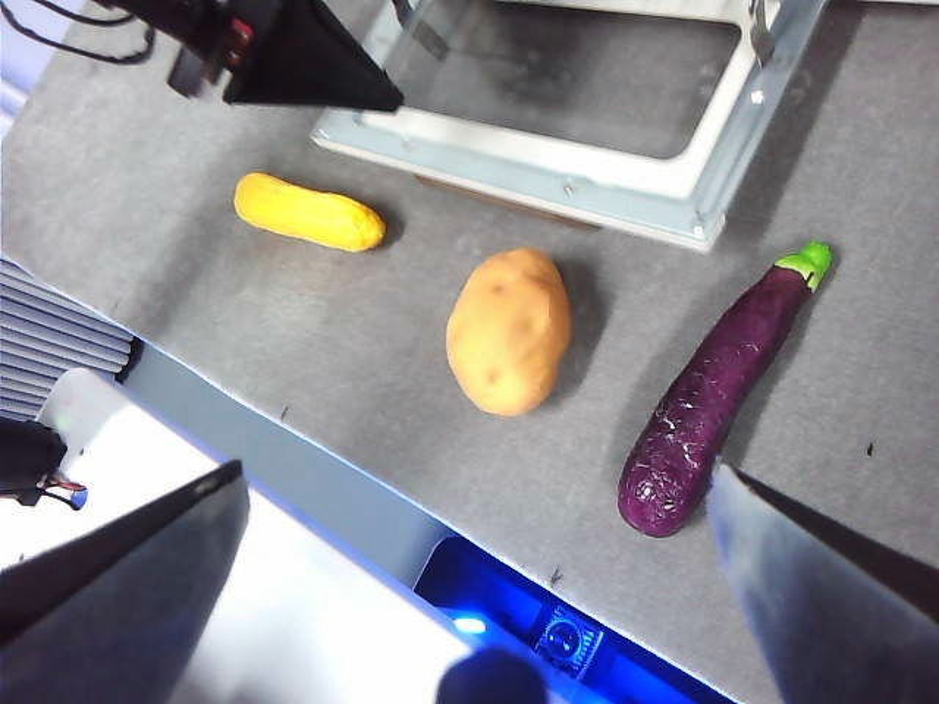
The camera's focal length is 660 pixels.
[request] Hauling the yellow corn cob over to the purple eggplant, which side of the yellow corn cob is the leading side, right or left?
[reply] Right
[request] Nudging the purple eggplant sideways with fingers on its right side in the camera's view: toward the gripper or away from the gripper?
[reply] Toward the gripper
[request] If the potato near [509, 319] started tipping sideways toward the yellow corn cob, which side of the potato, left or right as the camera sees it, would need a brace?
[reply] Left
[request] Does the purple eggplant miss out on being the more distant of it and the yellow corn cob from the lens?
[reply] Yes
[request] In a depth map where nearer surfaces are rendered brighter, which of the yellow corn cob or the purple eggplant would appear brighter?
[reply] The purple eggplant
